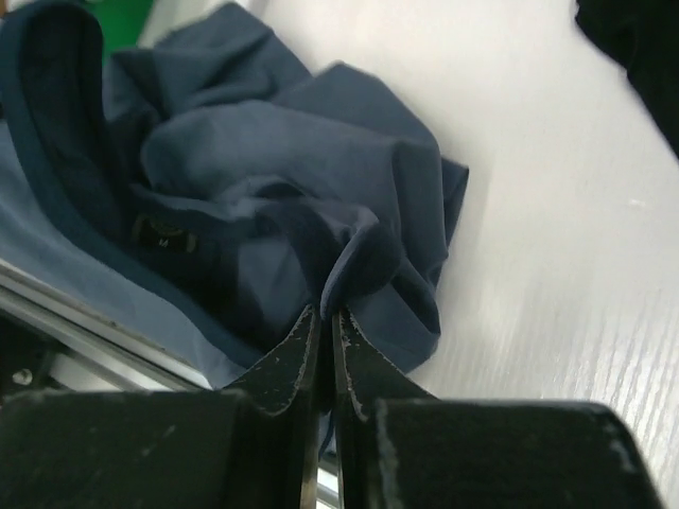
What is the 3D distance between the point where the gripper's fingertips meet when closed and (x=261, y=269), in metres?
0.076

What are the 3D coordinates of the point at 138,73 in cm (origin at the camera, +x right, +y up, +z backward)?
(-13.8, 12.7, -28.2)

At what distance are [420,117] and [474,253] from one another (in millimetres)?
99

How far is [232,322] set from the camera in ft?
0.734

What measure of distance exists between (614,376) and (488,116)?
0.165m

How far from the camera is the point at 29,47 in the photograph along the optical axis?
195mm

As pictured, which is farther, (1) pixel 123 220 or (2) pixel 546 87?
(2) pixel 546 87

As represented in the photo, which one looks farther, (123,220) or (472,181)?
(472,181)

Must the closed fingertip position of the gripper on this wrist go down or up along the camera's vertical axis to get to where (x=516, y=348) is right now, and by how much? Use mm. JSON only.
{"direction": "down", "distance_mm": 30}

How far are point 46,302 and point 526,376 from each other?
40.1 centimetres

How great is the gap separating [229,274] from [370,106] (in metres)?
0.134

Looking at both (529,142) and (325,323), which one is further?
(529,142)

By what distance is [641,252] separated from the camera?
21.8 cm

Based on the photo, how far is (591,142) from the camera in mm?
236

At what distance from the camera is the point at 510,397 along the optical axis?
0.228m

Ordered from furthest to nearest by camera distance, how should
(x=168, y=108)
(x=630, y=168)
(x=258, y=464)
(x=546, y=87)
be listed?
(x=168, y=108) → (x=546, y=87) → (x=630, y=168) → (x=258, y=464)

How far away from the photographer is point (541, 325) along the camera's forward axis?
0.751 feet

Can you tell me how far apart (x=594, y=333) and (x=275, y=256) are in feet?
0.568

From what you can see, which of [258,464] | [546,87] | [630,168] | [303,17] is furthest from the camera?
[303,17]

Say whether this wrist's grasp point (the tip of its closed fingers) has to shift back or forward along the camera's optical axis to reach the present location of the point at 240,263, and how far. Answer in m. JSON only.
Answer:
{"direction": "forward", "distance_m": 0.075}

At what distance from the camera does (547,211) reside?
238 millimetres

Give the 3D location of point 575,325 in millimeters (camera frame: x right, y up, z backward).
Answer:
(128, -36, -223)

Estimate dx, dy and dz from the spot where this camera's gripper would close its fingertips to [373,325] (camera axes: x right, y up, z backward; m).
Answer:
(0.019, -0.010, -0.040)

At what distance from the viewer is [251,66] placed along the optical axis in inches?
11.51

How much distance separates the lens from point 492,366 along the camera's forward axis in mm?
234

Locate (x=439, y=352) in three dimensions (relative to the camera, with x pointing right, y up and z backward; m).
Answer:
(0.059, -0.056, -0.246)

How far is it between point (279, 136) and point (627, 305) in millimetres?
207
